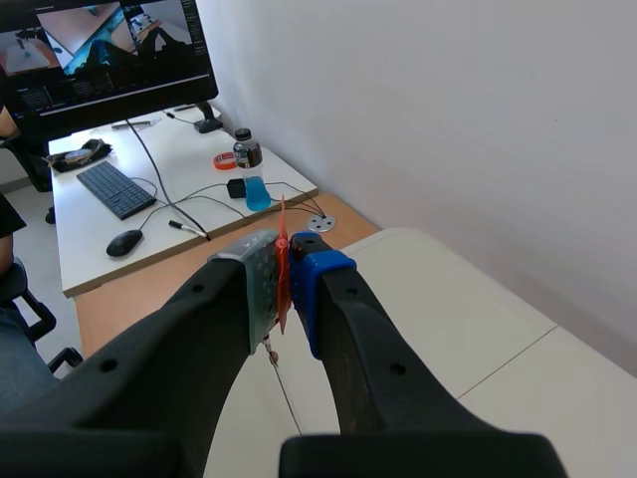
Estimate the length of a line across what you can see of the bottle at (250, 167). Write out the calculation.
Real span ~ 23.0 cm
Endpoints: (241, 128), (261, 210)
Span in the image = sqrt((261 - 241)**2 + (210 - 128)**2) = 84 px
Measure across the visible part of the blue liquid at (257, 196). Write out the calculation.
Real span ~ 9.3 cm
Endpoints: (256, 176), (259, 210)
Span in the image = sqrt((259 - 256)**2 + (210 - 176)**2) = 34 px
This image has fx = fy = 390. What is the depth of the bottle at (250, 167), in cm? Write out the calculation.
Distance from the camera = focal length * real span / span in the image = 390 * 23.0 / 84 = 106.8 cm
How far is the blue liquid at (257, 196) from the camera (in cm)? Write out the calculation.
Distance from the camera = focal length * real span / span in the image = 390 * 9.3 / 34 = 106.7 cm
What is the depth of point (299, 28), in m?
0.943
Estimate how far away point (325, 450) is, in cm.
4.3
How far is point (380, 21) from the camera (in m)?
0.701
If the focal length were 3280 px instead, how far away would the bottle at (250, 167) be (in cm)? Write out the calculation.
Distance from the camera = focal length * real span / span in the image = 3280 * 23.0 / 84 = 898.1 cm
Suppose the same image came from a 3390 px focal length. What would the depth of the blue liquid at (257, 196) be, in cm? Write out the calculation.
Distance from the camera = focal length * real span / span in the image = 3390 * 9.3 / 34 = 927.3 cm
